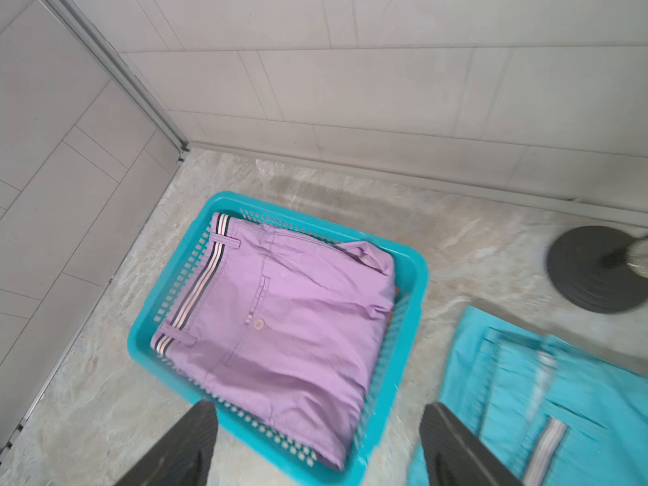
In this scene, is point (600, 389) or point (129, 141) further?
point (129, 141)

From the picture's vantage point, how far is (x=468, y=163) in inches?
16.78

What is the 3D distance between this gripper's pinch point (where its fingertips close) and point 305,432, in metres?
0.247

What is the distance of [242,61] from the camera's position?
0.424m

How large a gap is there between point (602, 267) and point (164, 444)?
49.5 cm

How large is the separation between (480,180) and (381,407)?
0.360 metres

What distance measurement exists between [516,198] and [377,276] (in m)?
0.272

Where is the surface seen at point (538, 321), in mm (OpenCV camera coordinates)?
(284, 97, 360)

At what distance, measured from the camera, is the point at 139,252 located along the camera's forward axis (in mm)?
594

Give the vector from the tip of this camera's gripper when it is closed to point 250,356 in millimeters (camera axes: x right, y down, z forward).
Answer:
(-99, 91, 270)

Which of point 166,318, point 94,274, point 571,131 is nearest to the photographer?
point 571,131

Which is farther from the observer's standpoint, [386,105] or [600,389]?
[386,105]

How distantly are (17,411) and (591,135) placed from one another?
3.390ft

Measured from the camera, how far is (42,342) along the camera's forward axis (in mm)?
538

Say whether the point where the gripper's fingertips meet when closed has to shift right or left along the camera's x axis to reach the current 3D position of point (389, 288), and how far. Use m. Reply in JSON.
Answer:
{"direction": "right", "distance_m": 0.082}

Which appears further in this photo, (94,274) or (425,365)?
(94,274)

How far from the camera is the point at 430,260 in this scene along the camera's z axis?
0.426 meters

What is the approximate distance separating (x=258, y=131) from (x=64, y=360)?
0.576 m

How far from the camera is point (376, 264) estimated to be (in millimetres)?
342

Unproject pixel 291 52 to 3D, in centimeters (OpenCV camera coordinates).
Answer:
(-4.5, -24.4, 37.9)

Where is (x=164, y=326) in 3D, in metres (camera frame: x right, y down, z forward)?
(-0.226, 0.111, 0.383)

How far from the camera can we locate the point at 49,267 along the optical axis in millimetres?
536

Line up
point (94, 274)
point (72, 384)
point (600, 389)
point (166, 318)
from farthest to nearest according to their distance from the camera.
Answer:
point (94, 274), point (72, 384), point (166, 318), point (600, 389)

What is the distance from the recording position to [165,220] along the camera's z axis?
613mm

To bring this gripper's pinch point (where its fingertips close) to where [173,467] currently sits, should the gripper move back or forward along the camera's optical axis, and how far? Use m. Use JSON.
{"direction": "back", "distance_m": 0.030}

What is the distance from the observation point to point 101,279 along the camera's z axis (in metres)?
0.613

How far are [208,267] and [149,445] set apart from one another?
10.90 inches
